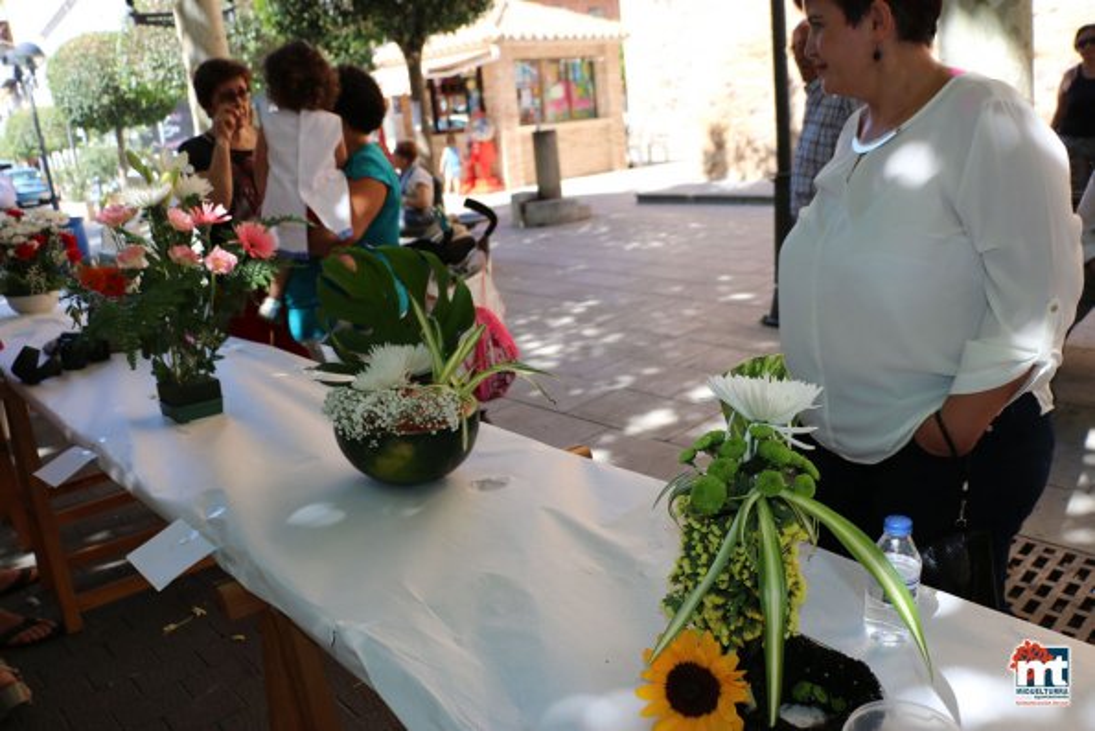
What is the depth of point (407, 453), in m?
1.727
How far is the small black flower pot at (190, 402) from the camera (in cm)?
229.1
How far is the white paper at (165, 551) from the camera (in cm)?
165.3
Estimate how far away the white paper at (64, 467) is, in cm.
220.5
